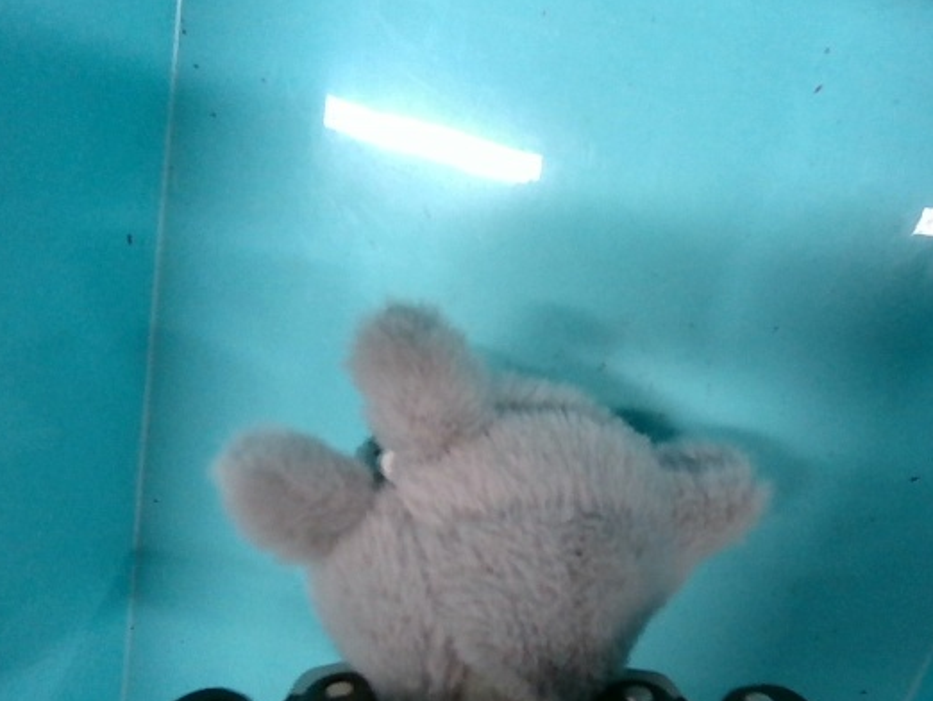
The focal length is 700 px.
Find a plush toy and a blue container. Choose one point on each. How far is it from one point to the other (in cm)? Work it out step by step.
Plush toy: at (492, 553), depth: about 10.6 cm
Blue container: at (774, 206), depth: about 15.3 cm
Gap across the image: about 9.0 cm
Depth gap = 15.3 - 10.6 = 4.7 cm
Distance = sqrt(gap across the image^2 + depth gap^2) = sqrt(9.0^2 + 4.7^2) = 10.2 cm
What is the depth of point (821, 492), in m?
0.172
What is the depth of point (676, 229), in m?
0.157
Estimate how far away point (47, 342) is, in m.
0.146
